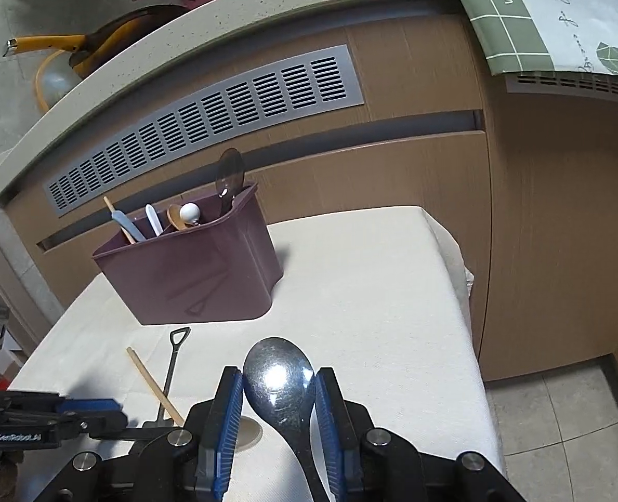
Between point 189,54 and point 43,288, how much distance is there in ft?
2.189

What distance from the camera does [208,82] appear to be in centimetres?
36.8

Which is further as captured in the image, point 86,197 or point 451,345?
point 86,197

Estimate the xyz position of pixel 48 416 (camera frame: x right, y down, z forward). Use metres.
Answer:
(-0.174, 0.106, 0.139)

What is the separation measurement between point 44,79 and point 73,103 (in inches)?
20.54

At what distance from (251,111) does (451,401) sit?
383 mm

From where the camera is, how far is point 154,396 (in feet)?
0.765

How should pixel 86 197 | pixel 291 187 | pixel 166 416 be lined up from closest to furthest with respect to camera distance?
pixel 166 416
pixel 291 187
pixel 86 197

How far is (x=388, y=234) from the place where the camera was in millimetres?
363

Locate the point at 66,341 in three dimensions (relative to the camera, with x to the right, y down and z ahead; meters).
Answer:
(-0.357, 0.123, 0.360)

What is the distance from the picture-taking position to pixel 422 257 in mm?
309

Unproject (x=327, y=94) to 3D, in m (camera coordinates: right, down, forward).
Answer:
(0.026, -0.194, 0.362)

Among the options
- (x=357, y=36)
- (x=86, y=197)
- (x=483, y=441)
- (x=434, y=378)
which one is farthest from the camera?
(x=86, y=197)

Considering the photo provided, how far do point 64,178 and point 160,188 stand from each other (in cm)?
21.7

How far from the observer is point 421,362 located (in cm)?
20.2

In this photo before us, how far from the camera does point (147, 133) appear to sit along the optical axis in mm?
408

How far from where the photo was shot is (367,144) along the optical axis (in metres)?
0.397

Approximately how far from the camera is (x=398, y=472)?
59 mm

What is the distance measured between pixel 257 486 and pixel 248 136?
1.281 ft

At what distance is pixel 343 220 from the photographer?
421 millimetres

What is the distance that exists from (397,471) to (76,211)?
64.7 cm

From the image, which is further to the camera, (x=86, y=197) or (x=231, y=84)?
(x=86, y=197)

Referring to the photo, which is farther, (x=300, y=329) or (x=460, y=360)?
(x=300, y=329)
